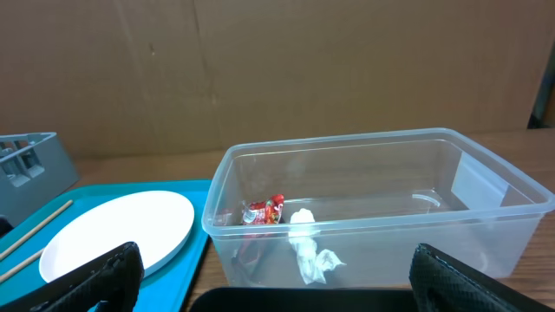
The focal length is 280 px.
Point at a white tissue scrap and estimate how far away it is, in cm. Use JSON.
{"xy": [315, 263], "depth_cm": 28.0}
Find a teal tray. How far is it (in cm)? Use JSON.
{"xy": [165, 287], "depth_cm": 31.4}
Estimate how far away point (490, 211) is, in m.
0.238
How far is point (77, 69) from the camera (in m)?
0.577
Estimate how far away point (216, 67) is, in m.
0.569
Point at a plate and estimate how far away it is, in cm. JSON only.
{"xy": [147, 217], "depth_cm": 42.5}
